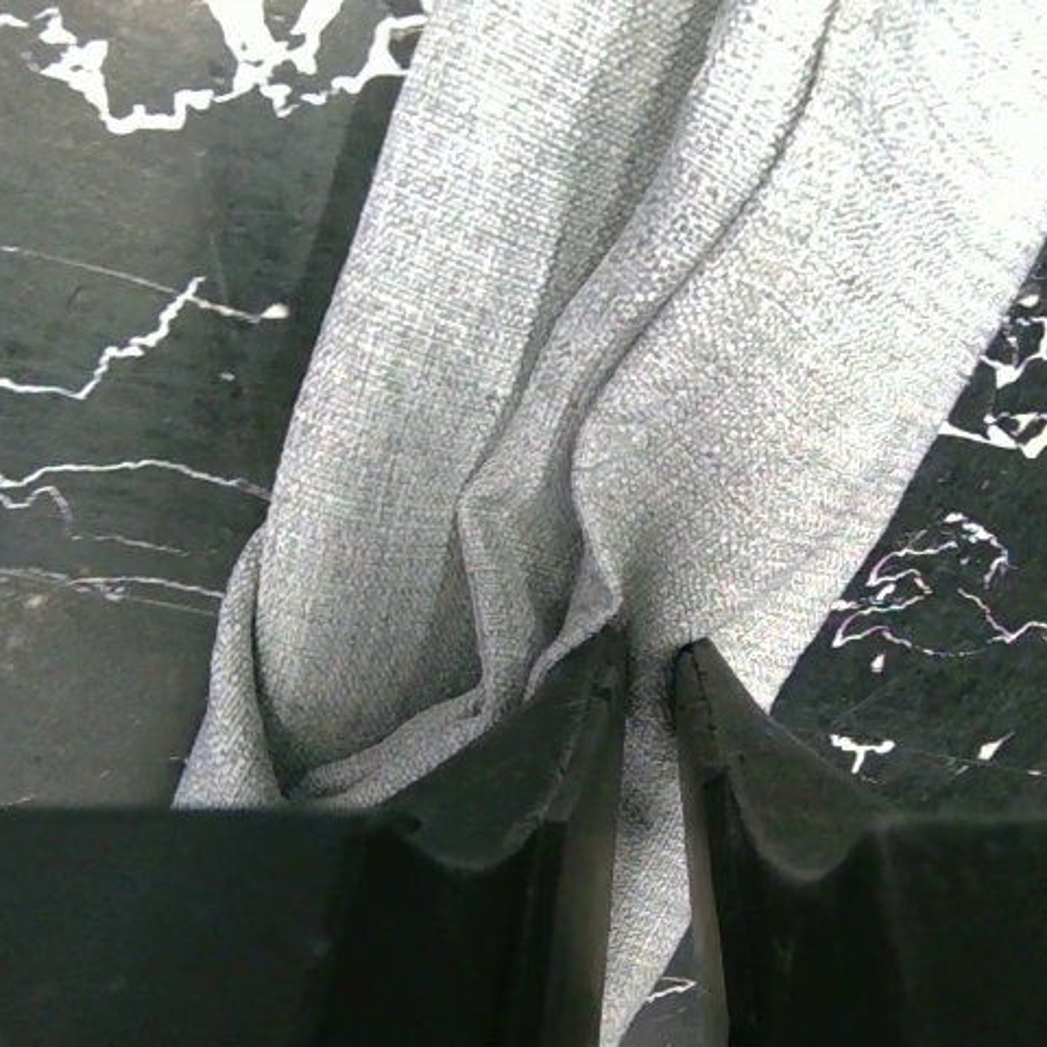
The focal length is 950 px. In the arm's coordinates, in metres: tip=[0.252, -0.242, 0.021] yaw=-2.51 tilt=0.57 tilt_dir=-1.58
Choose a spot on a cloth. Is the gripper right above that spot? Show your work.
Cloth: pixel (718, 197)
Spot straight below the gripper: (643, 644)
Offset right in the image ≈ 0.009 m
Offset up in the image ≈ 0.067 m
Image right, in the arm's axes = (cos(yaw), sin(yaw)) = (cos(-2.51), sin(-2.51)) = (-0.807, -0.590)
Image up, in the arm's axes = (-sin(yaw), cos(yaw)) = (0.590, -0.807)
Move = offset right * image right + offset up * image up = 0.009 * (-0.807, -0.590) + 0.067 * (0.590, -0.807) = (0.032, -0.059) m
Target = tip + move = (0.252, -0.242) + (0.032, -0.059) = (0.284, -0.301) m
Distance to move = sqrt(0.032^2 + (-0.059)^2) = 0.067 m
Lined up (within 0.02 m)? 0.067 >= 0.02, so no
